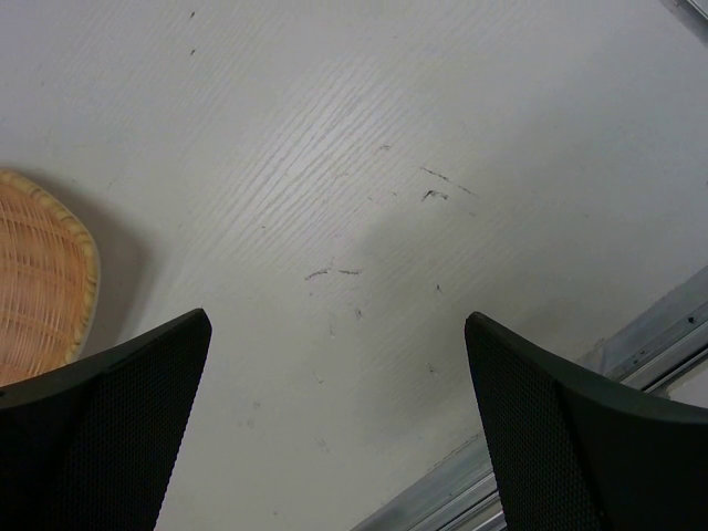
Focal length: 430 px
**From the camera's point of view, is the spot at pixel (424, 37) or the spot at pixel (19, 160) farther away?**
spot at pixel (19, 160)

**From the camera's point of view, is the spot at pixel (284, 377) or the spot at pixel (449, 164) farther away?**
spot at pixel (284, 377)

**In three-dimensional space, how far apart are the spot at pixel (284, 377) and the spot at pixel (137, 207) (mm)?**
151

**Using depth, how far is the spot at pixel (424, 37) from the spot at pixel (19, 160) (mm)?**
290

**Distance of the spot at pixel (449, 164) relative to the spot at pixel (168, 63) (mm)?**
186

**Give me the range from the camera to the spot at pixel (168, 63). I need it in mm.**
270

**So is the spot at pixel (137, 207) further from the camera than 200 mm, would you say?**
yes

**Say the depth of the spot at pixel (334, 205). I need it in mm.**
259

